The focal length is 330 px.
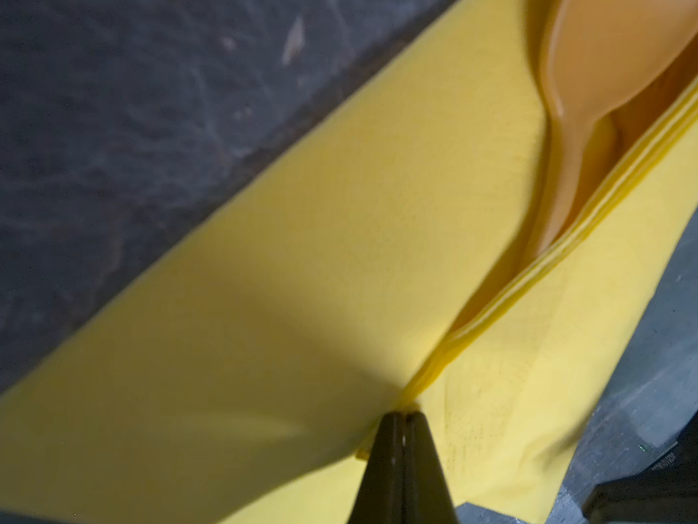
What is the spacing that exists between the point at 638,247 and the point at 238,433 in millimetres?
111

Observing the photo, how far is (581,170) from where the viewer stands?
6.5cm

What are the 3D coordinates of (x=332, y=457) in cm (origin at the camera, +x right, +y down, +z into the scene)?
(-0.3, 4.8, 9.1)

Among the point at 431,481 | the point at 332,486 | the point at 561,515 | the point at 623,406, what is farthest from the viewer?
the point at 561,515

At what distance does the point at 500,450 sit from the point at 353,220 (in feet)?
0.309

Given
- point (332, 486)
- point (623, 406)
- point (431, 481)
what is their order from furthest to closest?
point (623, 406) → point (332, 486) → point (431, 481)

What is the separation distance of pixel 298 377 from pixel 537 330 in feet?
0.212

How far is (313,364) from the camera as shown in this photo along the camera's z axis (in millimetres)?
75

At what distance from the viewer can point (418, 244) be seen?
0.224 feet

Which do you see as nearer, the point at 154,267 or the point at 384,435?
the point at 154,267

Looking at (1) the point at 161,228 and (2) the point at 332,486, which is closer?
(1) the point at 161,228

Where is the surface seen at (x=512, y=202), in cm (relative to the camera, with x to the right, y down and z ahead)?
(3.7, -1.2, 6.8)

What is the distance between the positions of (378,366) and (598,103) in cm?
7.3

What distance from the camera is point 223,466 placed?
79mm

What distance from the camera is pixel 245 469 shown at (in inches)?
3.22

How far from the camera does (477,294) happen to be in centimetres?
7.9

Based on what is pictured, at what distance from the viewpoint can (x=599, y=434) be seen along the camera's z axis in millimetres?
186

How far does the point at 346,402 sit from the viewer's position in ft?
0.273

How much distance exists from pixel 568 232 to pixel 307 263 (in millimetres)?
61

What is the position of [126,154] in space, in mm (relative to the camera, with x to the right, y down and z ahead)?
(-29, -14, 49)

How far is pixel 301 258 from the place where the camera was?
63 mm

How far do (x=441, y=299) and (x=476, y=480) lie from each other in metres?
0.073

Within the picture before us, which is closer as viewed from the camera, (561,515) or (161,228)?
(161,228)
